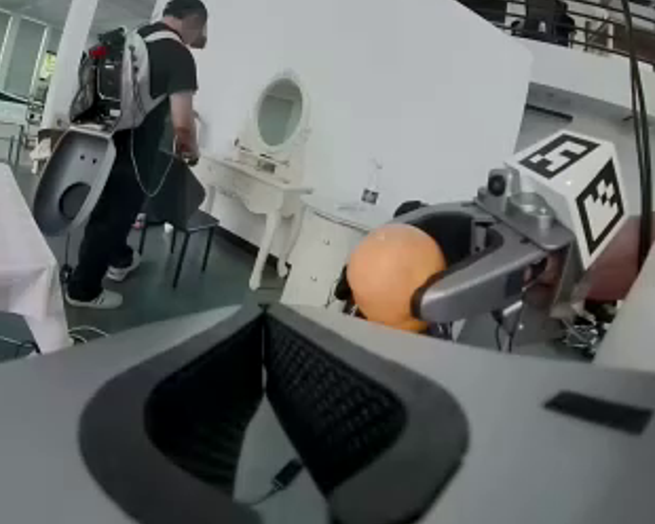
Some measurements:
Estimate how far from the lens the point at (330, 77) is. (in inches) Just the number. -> 88.1
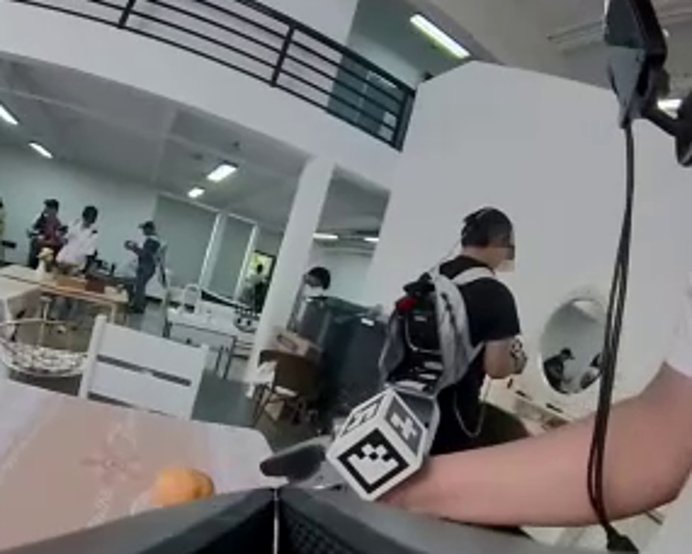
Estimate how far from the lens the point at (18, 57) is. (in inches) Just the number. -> 82.1
